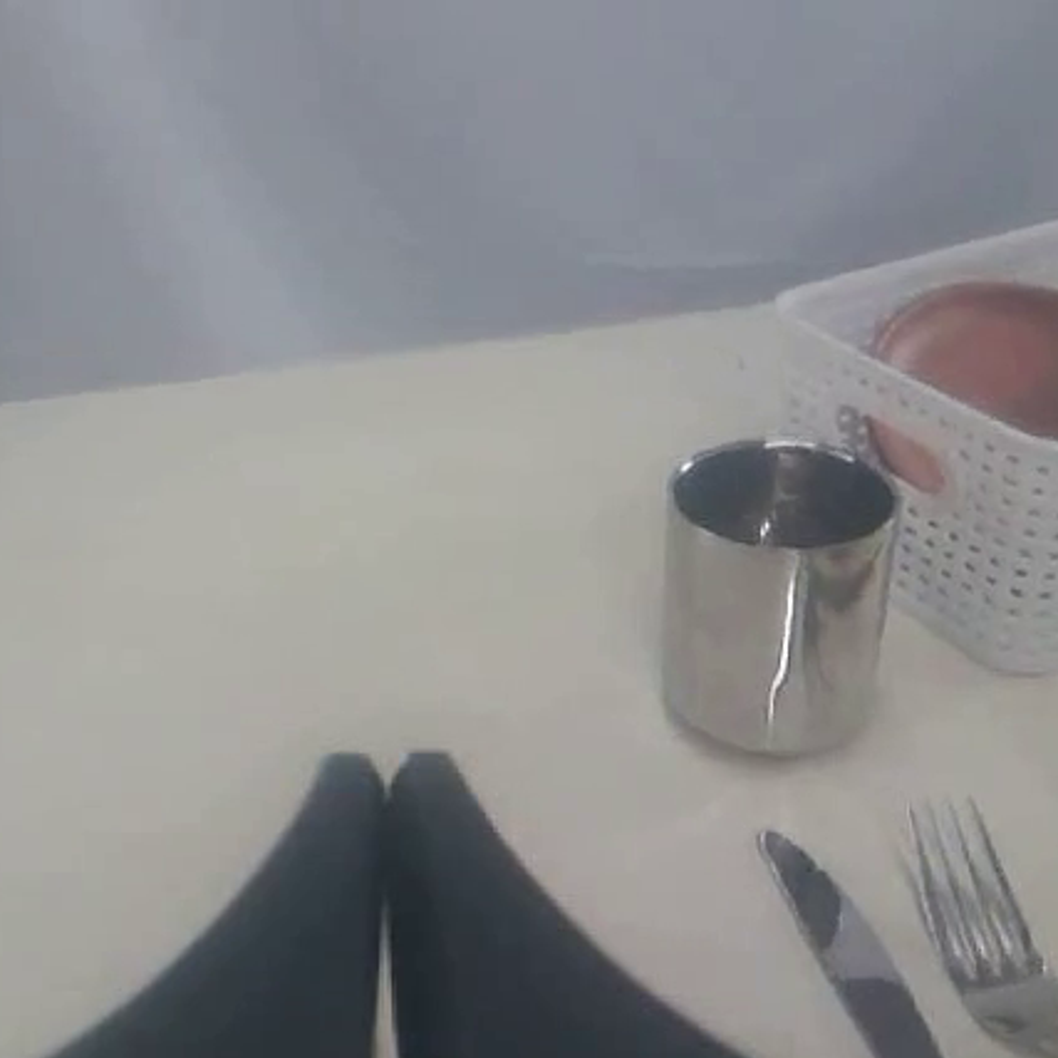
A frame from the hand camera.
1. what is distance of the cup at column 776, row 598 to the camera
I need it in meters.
0.341
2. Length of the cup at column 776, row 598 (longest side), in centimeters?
9.8
